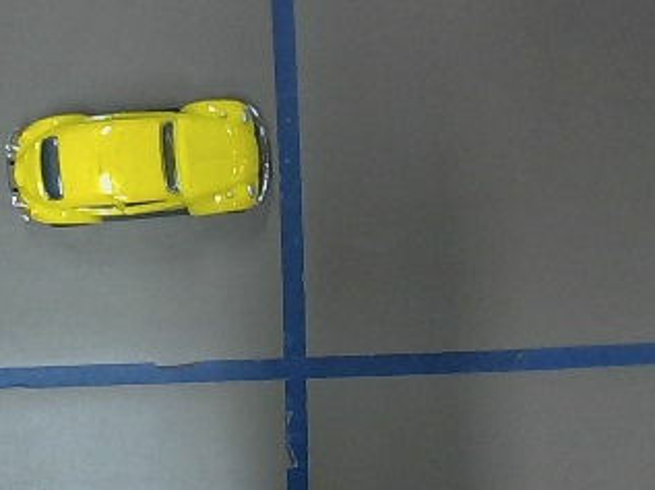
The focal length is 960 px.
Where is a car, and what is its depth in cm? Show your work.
Pixel: (197, 160)
Opposite edges: (8, 177), (269, 151)
Span in pixels = √((269 − 8)² + (177 − 151)²) = 262 px
Physical span ≈ 11.5 cm
Depth = focal length × physical span / span in pixels = 960 × 11.5 / 262 = 42.1 cm
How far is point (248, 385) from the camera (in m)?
0.445
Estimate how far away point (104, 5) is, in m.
0.426
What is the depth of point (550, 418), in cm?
44.3
